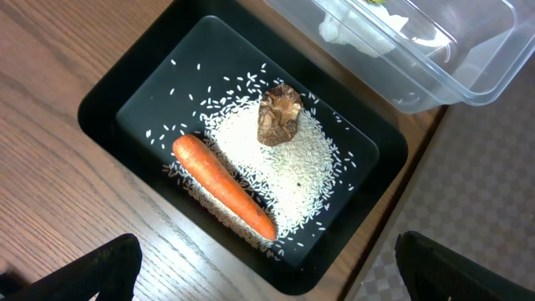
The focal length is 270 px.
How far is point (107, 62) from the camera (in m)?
0.288
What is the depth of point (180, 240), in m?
0.277
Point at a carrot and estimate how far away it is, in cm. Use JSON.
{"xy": [196, 157], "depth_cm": 25.3}
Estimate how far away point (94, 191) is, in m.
0.276
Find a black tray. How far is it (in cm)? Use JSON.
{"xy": [129, 105], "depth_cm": 28.4}
